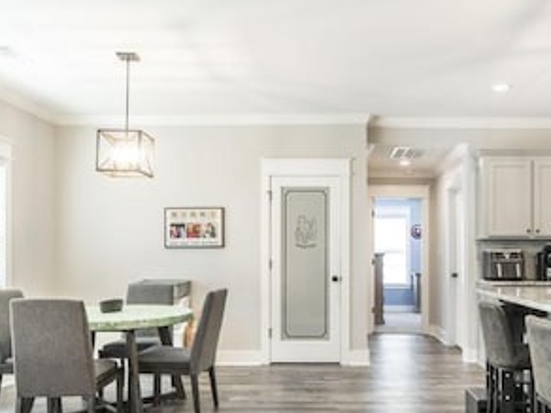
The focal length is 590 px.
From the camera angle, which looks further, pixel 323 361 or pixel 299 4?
pixel 323 361

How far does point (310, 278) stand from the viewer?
6002 millimetres

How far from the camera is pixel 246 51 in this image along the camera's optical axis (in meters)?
4.21

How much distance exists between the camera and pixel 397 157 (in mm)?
7095

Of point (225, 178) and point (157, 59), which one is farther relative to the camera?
point (225, 178)

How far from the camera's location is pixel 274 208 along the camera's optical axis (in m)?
6.06

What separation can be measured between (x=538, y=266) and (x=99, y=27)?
4.59 metres

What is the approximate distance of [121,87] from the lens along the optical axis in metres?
5.28

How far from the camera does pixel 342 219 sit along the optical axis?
5.93 metres

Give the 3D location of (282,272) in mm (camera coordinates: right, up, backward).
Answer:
(87, -682, -6031)

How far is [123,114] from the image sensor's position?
20.5 ft

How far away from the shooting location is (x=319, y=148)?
6.03 metres

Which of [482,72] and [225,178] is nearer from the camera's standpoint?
[482,72]

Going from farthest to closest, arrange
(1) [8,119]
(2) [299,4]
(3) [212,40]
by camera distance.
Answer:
(1) [8,119] > (3) [212,40] > (2) [299,4]

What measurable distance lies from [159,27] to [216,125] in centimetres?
237

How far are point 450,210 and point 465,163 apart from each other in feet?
4.18

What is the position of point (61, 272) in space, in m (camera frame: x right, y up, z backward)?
(-2.16, -0.69, -6.32)

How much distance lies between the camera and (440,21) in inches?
140

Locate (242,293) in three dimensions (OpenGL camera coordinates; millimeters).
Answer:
(-316, -896, -6069)

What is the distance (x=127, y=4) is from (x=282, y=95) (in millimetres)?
2017

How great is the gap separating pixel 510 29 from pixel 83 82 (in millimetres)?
3367

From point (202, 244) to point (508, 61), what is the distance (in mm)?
3400

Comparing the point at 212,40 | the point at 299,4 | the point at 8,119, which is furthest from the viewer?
the point at 8,119
